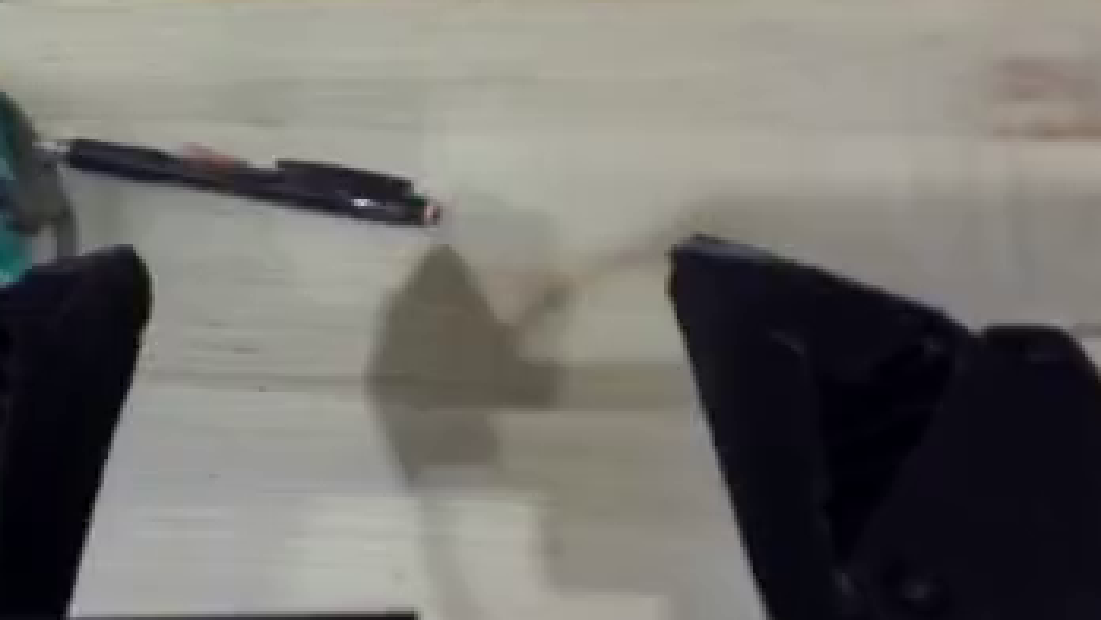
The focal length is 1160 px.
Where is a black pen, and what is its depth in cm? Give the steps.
Pixel: (368, 194)
Edge pixels: (49, 142), (439, 207)
Size in the image = √((439 − 49)² + (207 − 142)²) = 395 px
Physical size ≈ 14.1 cm
Distance from the camera = focal length × physical size / size in the image = 1160 × 14.1 / 395 = 41.4 cm
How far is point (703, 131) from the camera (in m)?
0.37
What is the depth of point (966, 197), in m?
0.36
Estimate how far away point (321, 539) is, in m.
0.38
